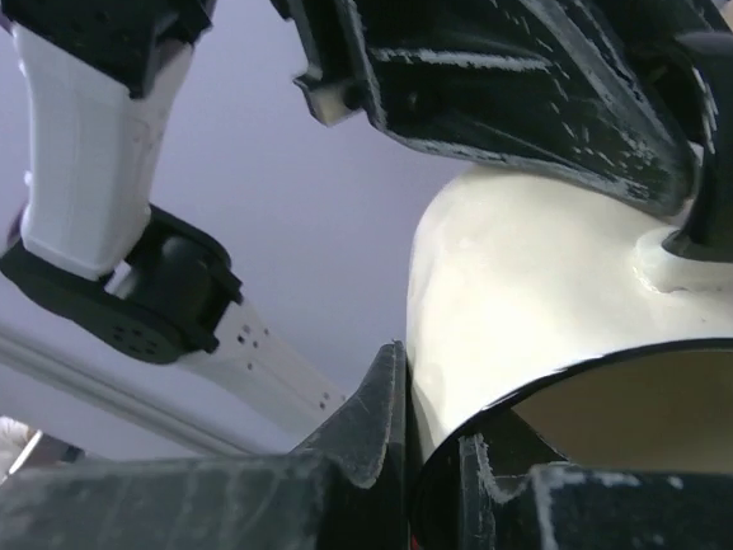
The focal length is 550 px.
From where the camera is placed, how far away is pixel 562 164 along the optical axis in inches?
4.63

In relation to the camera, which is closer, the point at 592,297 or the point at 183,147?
the point at 592,297

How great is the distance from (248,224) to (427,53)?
675mm

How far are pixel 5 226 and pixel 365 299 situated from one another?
1.525ft

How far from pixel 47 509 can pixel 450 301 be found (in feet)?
0.29

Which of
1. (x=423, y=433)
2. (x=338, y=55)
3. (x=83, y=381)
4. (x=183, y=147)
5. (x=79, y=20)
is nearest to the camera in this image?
(x=423, y=433)

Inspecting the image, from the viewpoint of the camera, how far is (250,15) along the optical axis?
0.69 meters

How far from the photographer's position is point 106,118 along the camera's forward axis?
0.28 m

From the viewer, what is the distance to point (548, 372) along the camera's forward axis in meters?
0.09

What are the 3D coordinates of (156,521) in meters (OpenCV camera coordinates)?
(-0.012, 0.014, 0.033)

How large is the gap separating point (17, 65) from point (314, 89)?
2.241 ft

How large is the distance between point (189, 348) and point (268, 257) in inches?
15.62

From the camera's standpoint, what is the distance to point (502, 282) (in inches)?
4.21

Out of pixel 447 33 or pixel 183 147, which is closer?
pixel 447 33

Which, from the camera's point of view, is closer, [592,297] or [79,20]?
[592,297]

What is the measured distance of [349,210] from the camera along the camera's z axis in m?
0.79

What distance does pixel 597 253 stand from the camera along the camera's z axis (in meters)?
0.10

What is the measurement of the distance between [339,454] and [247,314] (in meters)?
0.39

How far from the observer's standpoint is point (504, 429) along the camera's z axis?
0.09 metres

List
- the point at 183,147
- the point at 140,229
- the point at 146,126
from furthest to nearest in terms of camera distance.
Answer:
the point at 183,147, the point at 140,229, the point at 146,126

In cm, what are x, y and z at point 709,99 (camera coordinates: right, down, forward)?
(5.7, -2.9, 8.6)

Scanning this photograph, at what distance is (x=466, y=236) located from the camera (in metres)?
0.12

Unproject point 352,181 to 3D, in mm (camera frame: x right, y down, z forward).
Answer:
(-16, -129, 777)
